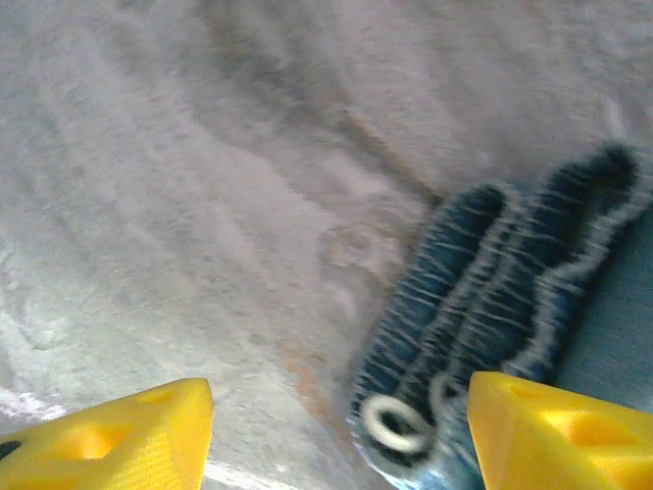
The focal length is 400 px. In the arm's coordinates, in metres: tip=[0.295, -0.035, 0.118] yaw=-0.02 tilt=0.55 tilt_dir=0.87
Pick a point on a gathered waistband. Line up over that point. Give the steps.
Gathered waistband: at (490, 297)
Spot straight below the gripper: (257, 313)
Gap right in the picture: about 0.099 m
Gap up in the picture: about 0.008 m
Picture right, in the arm's axes = (cos(yaw), sin(yaw)) = (cos(-0.02), sin(-0.02)) = (1.000, -0.020)
Picture up, in the arm's axes = (-sin(yaw), cos(yaw)) = (0.020, 1.000)
Move = gap right * picture right + gap up * picture up = 0.099 * (1.000, -0.020) + 0.008 * (0.020, 1.000) = (0.099, 0.006) m
Goal = tip + move = (0.295, -0.035) + (0.099, 0.006) = (0.394, -0.029) m
Length of the move = sqrt(0.099^2 + 0.006^2) = 0.099 m
Lined up before the move (within 0.02 m)? 0.099 >= 0.02, so no
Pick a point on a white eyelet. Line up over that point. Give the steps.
White eyelet: at (394, 420)
Spot straight below the gripper: (257, 313)
Gap right in the picture: about 0.054 m
Gap up in the picture: about -0.046 m
Picture right, in the arm's axes = (cos(yaw), sin(yaw)) = (cos(-0.02), sin(-0.02)) = (1.000, -0.020)
Picture up, in the arm's axes = (-sin(yaw), cos(yaw)) = (0.020, 1.000)
Move = gap right * picture right + gap up * picture up = 0.054 * (1.000, -0.020) + (-0.046) * (0.020, 1.000) = (0.053, -0.047) m
Goal = tip + move = (0.295, -0.035) + (0.053, -0.047) = (0.348, -0.082) m
Length of the move = sqrt(0.053^2 + (-0.047)^2) = 0.071 m
Lined up before the move (within 0.02 m)? 0.071 >= 0.02, so no
